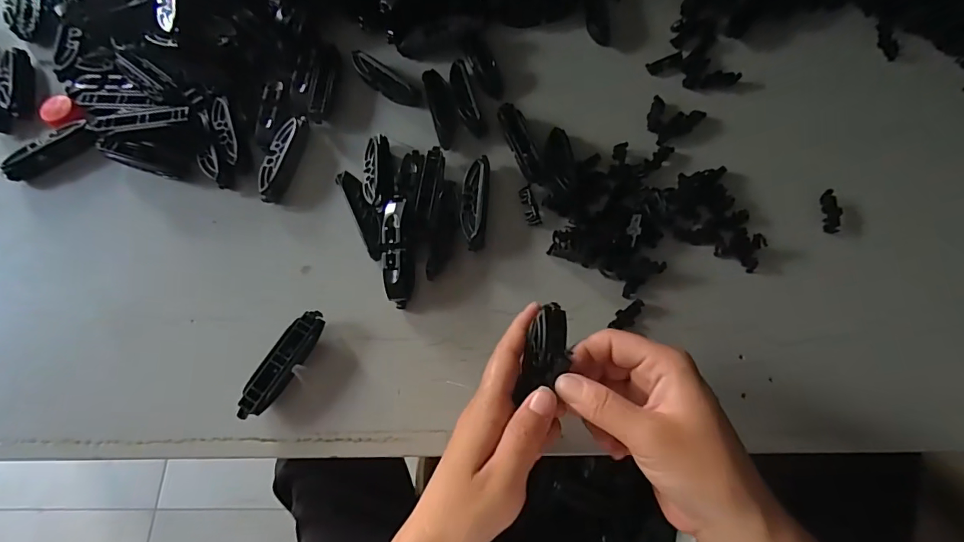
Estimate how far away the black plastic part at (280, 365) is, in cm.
32.7
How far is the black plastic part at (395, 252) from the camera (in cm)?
34.1
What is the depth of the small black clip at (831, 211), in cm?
35.4
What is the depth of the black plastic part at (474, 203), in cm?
36.7
